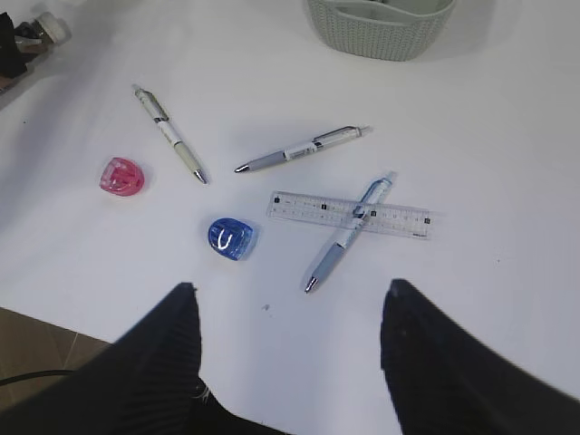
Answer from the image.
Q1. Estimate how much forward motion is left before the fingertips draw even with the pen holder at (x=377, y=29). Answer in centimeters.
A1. Approximately 36.1 centimeters.

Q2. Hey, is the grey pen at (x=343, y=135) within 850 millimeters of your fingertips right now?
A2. yes

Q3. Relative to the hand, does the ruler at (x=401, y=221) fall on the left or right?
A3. Should be right.

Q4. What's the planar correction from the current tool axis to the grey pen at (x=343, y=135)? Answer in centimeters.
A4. It's 6.4 centimeters right and 5.7 centimeters down.

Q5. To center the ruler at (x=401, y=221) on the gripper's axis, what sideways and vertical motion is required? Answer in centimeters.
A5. It's 11.6 centimeters right and 12.5 centimeters down.

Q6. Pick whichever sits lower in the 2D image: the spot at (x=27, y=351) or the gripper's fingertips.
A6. The spot at (x=27, y=351) is lower in the 2D image.

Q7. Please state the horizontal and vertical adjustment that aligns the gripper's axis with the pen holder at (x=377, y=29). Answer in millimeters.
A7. You'd move 94 millimeters right and 45 millimeters up.

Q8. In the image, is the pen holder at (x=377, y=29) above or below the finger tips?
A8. In the image, the pen holder at (x=377, y=29) is above the finger tips.

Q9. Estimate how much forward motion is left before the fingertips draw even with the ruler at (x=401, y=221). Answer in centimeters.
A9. It's 28.4 centimeters.

